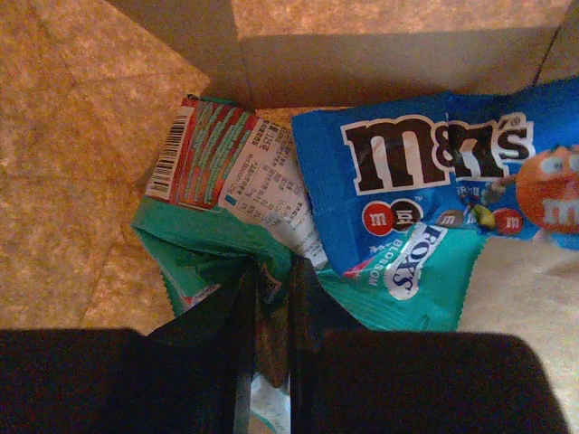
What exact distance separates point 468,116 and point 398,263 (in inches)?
2.15

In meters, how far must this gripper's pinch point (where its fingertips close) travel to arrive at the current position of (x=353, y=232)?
0.042

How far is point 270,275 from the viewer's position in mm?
120

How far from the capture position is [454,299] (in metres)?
0.137

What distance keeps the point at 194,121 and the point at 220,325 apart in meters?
0.077

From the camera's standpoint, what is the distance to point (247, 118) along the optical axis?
0.407 ft

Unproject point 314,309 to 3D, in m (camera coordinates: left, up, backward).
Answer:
(-0.005, -0.022, -0.089)

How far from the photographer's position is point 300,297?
3.89 inches

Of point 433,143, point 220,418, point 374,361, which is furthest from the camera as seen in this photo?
point 433,143

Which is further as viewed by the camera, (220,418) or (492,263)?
(492,263)

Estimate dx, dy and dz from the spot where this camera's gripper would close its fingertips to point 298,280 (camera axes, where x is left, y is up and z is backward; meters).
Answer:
(-0.009, 0.000, 0.039)

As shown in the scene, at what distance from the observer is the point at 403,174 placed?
4.60 inches

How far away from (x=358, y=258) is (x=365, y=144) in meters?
0.039

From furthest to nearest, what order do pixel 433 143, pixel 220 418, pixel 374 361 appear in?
pixel 433 143 > pixel 220 418 > pixel 374 361

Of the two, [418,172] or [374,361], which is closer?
[374,361]

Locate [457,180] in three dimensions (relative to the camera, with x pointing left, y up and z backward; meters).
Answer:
(-0.054, 0.013, -0.115)

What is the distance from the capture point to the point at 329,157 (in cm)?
11.8

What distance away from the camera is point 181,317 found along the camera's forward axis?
77mm

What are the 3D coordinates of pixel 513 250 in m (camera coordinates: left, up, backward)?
(-0.092, -0.012, -0.146)

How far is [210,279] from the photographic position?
0.408ft

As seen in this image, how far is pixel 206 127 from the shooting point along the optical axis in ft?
0.409

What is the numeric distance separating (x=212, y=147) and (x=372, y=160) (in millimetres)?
55

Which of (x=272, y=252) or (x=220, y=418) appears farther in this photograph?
(x=272, y=252)

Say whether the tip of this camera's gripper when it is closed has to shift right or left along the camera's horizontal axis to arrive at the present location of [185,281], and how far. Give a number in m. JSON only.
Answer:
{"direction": "left", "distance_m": 0.031}

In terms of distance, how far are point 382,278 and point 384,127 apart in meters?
0.054

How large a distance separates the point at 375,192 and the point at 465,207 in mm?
29
